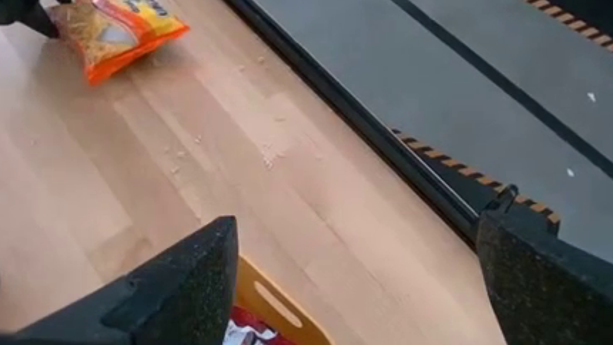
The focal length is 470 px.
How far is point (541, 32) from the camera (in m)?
2.074
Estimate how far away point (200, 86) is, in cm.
51.6
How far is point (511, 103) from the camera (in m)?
1.796
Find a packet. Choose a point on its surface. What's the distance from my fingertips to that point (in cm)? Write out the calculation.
Where the fingertips would meet: pixel (358, 240), depth ≈ 10.9 cm
Packet: pixel (123, 20), depth ≈ 48.5 cm
Forward = object depth - fingertip depth = 48.5 - 10.9 = 37.6 cm
Right of the fingertips ≈ -20.9 cm
Down from the fingertips ≈ -16.5 cm
Distance = sqrt(forward^2 + right^2 + down^2) = sqrt(37.6^2 + (-20.9)^2 + (-16.5)^2) = 46.1 cm
